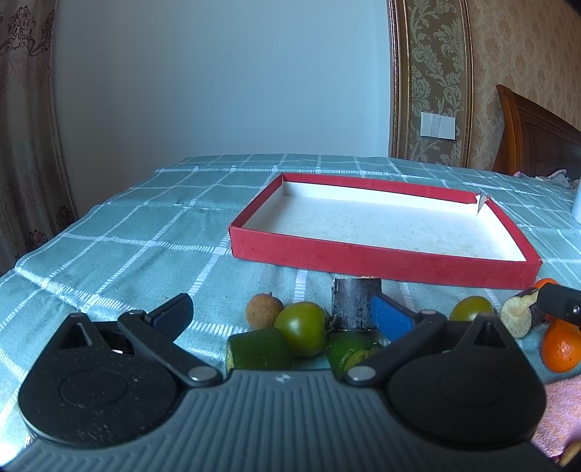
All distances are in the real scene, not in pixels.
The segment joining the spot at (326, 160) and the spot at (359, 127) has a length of 33 centimeters.
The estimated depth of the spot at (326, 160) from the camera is 63 centimeters.
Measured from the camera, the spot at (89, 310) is 18 centimeters away.
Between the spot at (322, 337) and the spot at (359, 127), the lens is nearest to the spot at (322, 337).
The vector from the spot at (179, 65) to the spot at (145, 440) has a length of 96 centimeters.
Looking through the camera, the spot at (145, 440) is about 3 centimeters away.
